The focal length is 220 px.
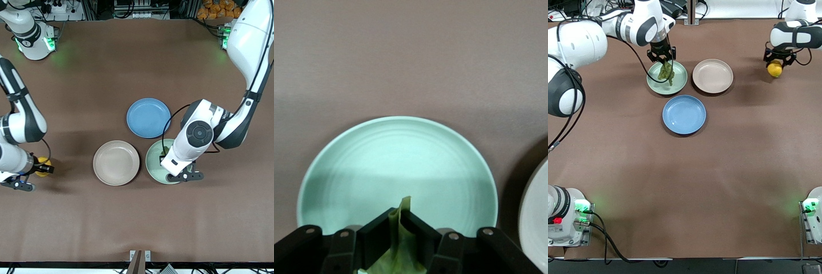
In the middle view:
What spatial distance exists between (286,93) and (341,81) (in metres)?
0.055

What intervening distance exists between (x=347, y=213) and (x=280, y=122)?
116 millimetres

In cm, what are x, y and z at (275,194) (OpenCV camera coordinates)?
(-14.5, 6.2, 23.5)

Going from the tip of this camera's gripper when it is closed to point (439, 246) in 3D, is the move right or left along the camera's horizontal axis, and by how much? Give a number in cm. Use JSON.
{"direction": "right", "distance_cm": 2.2}

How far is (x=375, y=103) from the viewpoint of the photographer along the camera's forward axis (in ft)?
0.749

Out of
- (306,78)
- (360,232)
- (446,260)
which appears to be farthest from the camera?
(306,78)

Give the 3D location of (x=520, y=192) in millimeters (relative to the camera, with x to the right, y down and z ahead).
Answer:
(126, 64, 252)

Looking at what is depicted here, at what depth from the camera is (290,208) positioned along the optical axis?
0.783ft

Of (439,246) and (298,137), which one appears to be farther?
(298,137)

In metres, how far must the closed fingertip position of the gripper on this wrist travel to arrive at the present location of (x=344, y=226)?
0.101

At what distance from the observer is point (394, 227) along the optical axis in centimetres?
13.3

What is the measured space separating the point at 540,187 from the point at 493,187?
0.066 m

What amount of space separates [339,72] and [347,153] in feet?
0.269

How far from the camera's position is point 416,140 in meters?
0.227

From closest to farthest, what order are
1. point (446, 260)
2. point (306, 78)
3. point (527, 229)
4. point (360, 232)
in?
point (446, 260) < point (360, 232) < point (306, 78) < point (527, 229)

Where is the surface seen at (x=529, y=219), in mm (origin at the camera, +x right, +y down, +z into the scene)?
(133, 92, 243)

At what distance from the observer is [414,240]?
0.368 ft

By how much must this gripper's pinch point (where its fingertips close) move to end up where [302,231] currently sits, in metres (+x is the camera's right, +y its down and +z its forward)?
(-0.044, -0.018, -0.057)

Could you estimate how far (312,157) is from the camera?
0.233m

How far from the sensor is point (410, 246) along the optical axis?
4.21 inches

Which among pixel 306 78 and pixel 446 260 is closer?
pixel 446 260

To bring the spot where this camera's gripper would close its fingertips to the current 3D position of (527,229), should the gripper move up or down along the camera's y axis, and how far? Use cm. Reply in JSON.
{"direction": "down", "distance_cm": 3.9}

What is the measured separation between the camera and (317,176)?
21.6 cm

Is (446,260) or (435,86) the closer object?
(446,260)

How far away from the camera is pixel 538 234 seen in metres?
0.247

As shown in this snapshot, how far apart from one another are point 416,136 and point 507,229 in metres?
0.159

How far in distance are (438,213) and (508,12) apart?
223mm
